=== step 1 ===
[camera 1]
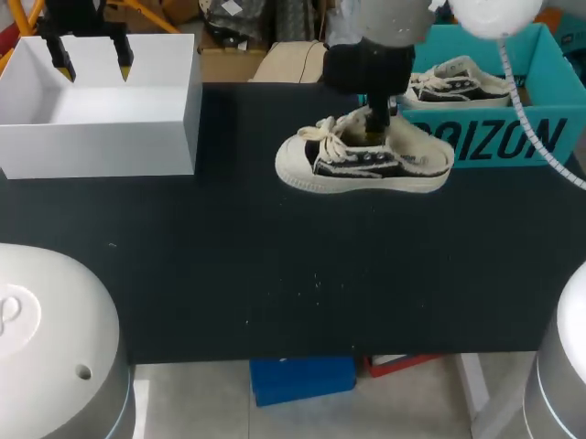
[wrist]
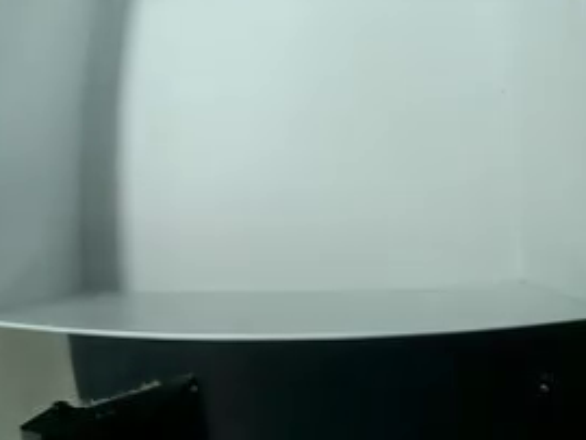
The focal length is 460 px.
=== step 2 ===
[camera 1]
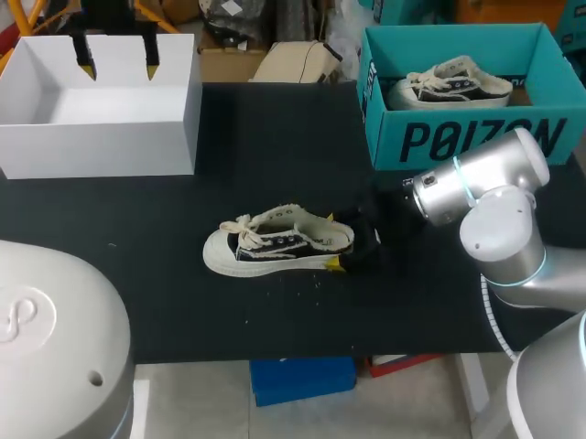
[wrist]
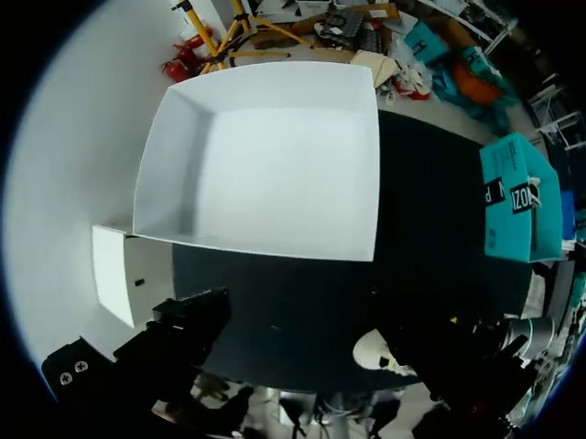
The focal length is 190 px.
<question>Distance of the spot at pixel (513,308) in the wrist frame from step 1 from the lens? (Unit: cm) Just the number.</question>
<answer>23.2</answer>
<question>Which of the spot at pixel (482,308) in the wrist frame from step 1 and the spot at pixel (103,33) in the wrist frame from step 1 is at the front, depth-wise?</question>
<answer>spot at pixel (482,308) in the wrist frame from step 1</answer>
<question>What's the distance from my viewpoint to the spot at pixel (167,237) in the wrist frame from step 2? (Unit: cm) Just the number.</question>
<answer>27.3</answer>
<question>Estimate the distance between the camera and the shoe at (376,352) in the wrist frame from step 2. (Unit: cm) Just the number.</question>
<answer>29.1</answer>
